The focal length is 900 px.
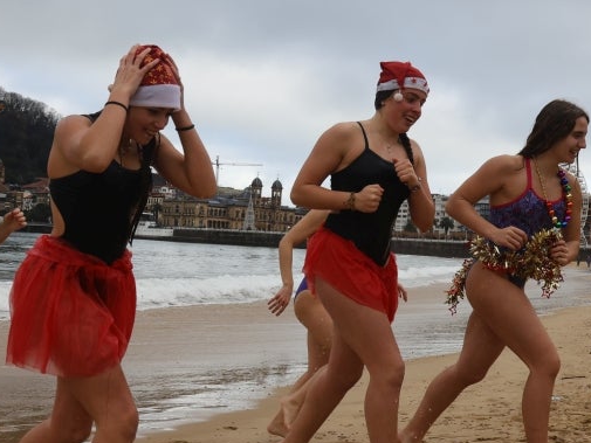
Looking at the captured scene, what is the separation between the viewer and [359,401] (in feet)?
25.9

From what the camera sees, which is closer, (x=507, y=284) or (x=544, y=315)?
(x=507, y=284)

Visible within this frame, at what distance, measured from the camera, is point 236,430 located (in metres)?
6.47

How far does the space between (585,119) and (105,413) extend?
2.97m

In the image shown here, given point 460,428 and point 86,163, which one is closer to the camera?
point 86,163

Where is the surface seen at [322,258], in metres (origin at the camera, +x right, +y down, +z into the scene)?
(0.14, 0.18, 4.37)

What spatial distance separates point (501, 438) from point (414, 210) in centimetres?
231

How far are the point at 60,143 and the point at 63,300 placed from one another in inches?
22.2

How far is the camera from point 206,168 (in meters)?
3.53

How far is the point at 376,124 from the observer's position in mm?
4498

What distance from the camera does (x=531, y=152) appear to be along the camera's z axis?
15.9ft

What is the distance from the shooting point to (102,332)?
10.9 feet

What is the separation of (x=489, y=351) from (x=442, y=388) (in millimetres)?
389

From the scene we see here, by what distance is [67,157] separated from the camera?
10.6 feet

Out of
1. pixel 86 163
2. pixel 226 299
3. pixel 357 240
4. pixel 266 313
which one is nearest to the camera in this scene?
pixel 86 163

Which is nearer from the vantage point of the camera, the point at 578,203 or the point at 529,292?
the point at 578,203

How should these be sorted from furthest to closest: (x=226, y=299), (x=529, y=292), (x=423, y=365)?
(x=529, y=292), (x=226, y=299), (x=423, y=365)

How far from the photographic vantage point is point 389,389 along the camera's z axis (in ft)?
13.9

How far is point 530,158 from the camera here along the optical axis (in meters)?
4.87

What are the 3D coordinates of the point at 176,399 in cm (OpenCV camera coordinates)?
(-101, 153, 793)

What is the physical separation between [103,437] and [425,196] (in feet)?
6.29

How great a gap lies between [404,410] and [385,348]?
320 cm

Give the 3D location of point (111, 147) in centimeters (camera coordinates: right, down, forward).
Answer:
(-62, -25, 315)
